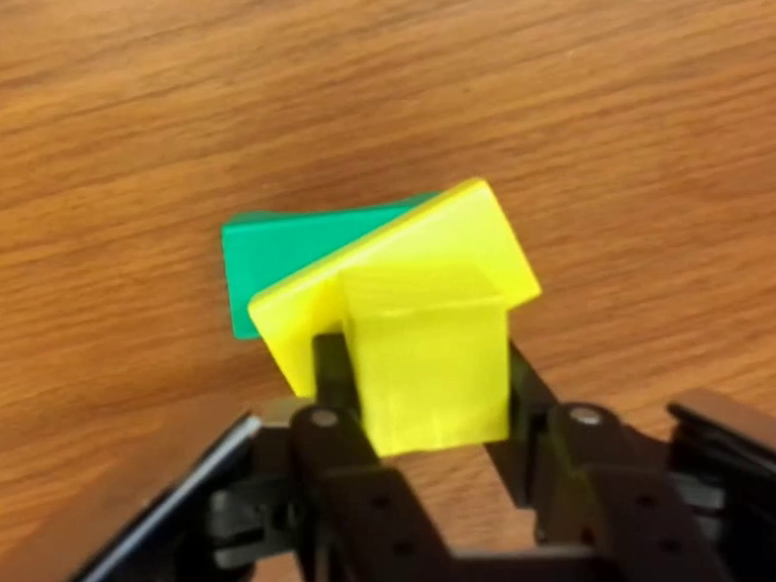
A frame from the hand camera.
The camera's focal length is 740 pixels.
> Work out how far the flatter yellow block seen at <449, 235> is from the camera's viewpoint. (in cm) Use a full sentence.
From where the picture was taken, the flatter yellow block seen at <449, 235> is about 16cm away.
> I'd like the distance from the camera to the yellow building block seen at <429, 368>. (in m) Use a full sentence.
Seen from the camera, the yellow building block seen at <429, 368> lies at a depth of 0.14m.
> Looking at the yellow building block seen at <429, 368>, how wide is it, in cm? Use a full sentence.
Edge to edge, the yellow building block seen at <429, 368> spans 3cm.
